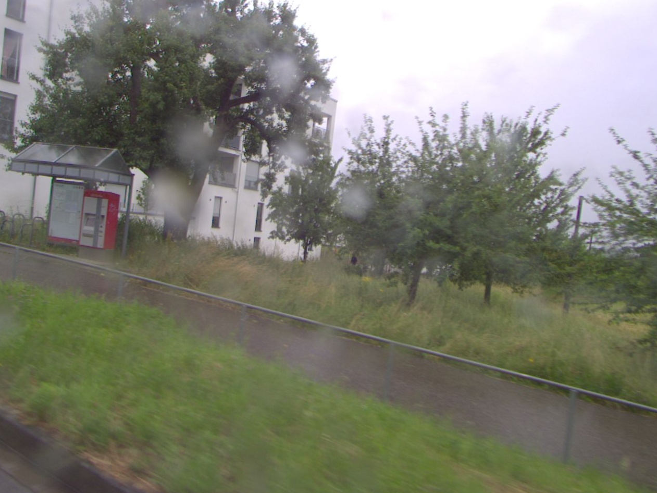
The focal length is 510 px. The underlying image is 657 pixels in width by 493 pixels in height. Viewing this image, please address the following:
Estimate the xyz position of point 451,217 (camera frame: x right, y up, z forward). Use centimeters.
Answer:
(308, 71, 1313)

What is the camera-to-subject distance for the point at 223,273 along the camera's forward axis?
1247cm

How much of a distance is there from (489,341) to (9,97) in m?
24.9

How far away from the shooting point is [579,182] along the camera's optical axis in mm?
21579

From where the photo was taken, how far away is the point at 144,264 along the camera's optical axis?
1417cm

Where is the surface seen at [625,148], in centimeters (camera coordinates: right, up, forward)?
(781, 249, 1403)

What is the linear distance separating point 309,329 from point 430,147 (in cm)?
697

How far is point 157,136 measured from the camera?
1452cm

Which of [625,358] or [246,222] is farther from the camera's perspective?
[246,222]

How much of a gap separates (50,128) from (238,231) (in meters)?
28.5

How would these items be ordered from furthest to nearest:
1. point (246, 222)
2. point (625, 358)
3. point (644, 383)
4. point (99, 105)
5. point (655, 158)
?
1. point (246, 222)
2. point (99, 105)
3. point (655, 158)
4. point (625, 358)
5. point (644, 383)

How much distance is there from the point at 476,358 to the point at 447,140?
6.61 meters

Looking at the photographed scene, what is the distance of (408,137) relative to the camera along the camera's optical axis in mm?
15247

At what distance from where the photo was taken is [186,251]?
14380 mm

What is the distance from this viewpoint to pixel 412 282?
15277 millimetres

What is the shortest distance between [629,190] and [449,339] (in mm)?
5962

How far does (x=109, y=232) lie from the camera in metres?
14.1

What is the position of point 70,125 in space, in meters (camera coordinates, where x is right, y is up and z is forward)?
(-7.00, 3.16, 13.47)

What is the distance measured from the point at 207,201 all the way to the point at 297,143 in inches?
776

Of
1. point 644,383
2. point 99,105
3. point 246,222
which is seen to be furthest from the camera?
point 246,222

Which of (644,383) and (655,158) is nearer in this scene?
(644,383)

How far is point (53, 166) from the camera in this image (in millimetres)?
13145

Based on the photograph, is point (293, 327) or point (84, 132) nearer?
point (293, 327)
